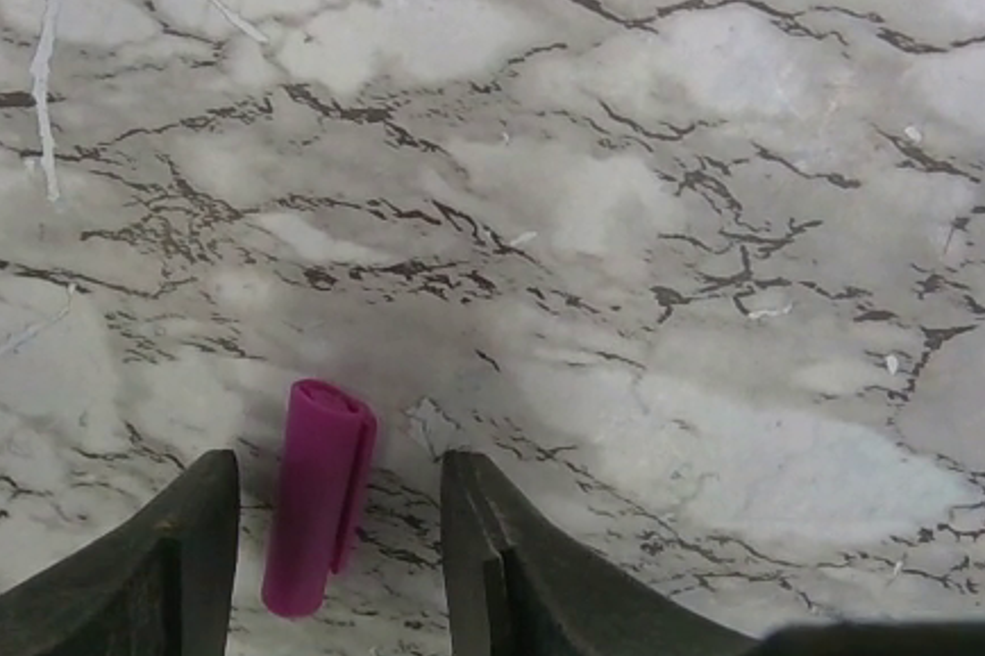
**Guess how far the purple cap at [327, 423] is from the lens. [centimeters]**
14.3 centimetres, roughly.

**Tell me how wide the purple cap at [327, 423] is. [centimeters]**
It measures about 1.4 centimetres.

